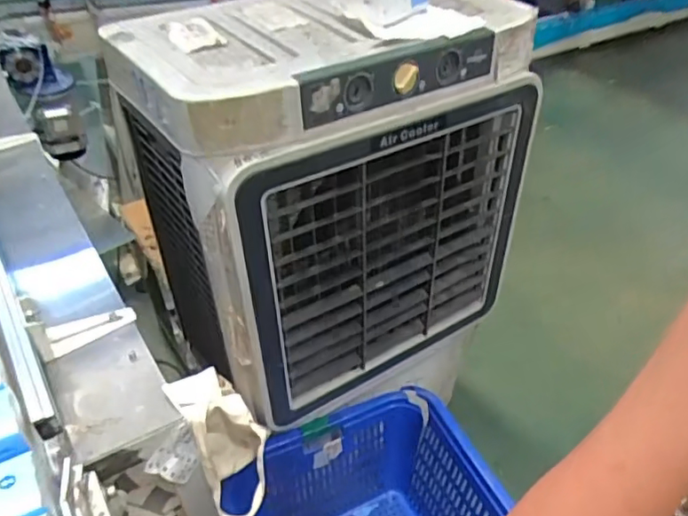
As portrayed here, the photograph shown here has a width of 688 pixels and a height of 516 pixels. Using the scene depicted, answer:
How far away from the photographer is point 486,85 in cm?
108.3

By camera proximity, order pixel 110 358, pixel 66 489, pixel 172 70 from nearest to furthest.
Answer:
pixel 66 489 < pixel 110 358 < pixel 172 70

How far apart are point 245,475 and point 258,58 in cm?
69.3

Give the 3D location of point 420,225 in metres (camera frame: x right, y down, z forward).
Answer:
(0.151, -0.060, 1.143)

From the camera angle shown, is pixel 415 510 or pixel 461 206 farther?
pixel 415 510

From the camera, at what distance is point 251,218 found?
0.871m

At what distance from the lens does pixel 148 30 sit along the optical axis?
3.023 ft

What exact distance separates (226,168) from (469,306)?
0.790 metres

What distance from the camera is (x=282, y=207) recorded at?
2.954ft

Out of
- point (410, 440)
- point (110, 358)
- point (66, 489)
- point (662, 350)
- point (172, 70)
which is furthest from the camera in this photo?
point (410, 440)

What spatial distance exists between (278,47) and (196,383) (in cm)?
55.7

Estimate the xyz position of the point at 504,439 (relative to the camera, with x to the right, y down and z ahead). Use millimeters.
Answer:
(498, 561, 1706)

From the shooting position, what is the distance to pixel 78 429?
0.622m

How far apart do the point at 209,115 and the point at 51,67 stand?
39.35 inches

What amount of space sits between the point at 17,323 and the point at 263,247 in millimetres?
361

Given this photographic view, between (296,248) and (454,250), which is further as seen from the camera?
(454,250)

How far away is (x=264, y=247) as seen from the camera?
921 millimetres

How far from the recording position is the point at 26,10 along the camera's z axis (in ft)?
4.974

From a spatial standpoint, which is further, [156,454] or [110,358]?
[110,358]

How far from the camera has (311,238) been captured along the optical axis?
97.7 centimetres

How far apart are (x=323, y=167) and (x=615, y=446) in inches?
27.97

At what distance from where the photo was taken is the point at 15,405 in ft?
1.818

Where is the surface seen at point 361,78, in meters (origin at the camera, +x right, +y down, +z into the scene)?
(0.028, -0.258, 0.894)
